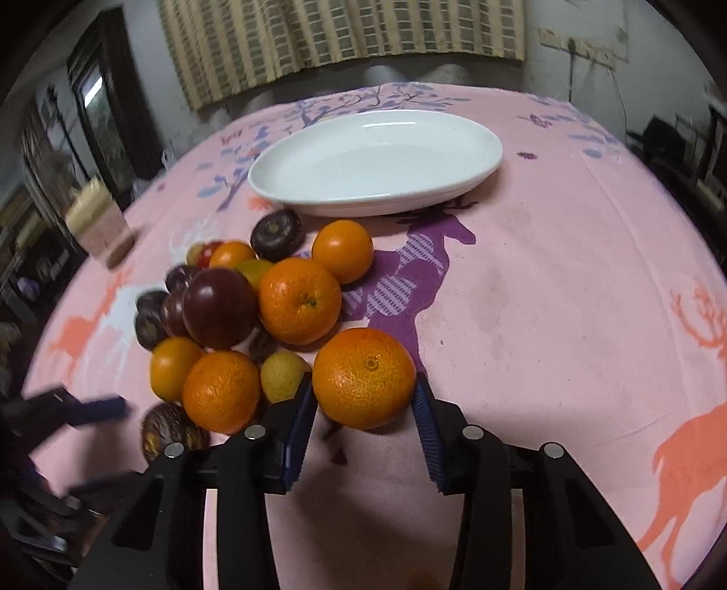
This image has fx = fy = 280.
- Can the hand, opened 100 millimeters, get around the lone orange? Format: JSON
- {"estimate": true}
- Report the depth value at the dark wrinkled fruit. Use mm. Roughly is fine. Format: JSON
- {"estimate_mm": 106}
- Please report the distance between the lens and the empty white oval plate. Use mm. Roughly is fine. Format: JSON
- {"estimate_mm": 265}
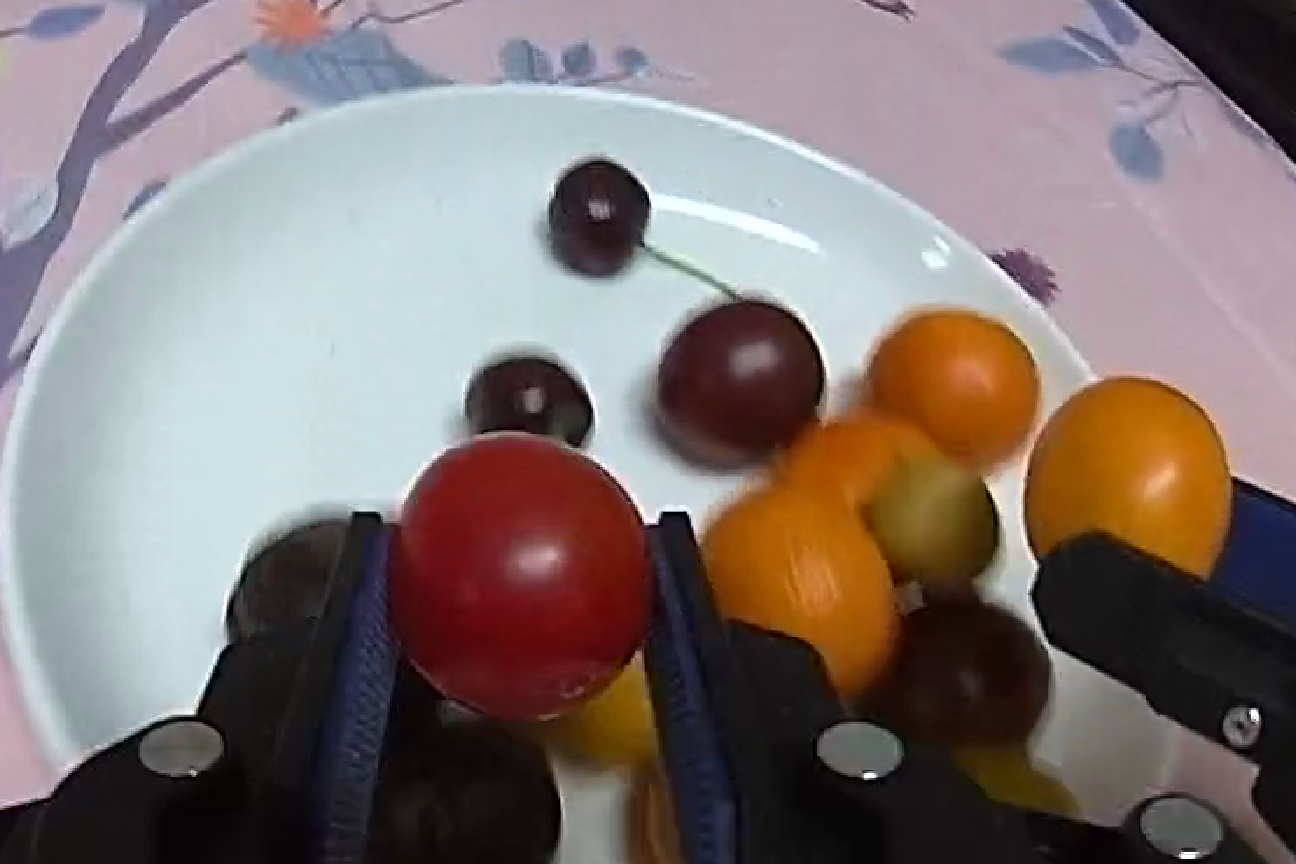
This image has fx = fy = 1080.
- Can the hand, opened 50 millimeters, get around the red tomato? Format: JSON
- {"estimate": true}
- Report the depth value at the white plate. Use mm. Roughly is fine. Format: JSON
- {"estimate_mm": 252}
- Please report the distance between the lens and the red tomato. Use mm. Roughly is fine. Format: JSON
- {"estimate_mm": 103}
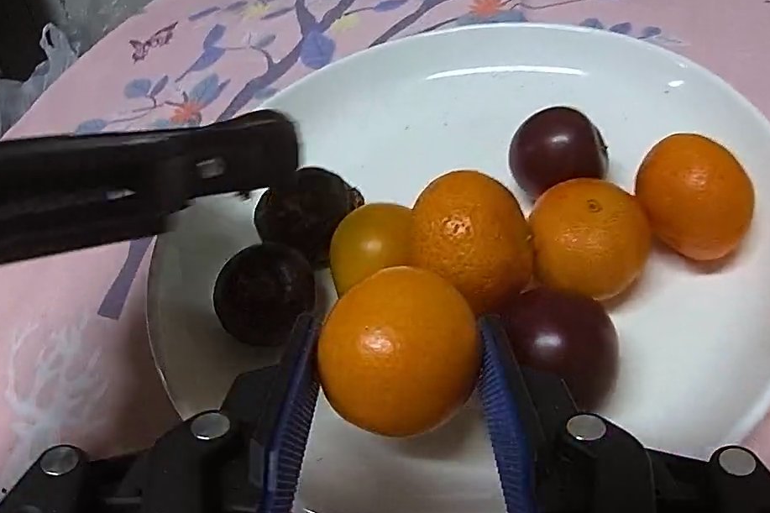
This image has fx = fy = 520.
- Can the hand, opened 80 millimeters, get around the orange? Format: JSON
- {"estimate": true}
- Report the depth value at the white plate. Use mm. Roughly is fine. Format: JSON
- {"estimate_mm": 125}
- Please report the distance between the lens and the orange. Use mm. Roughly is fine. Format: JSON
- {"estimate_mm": 101}
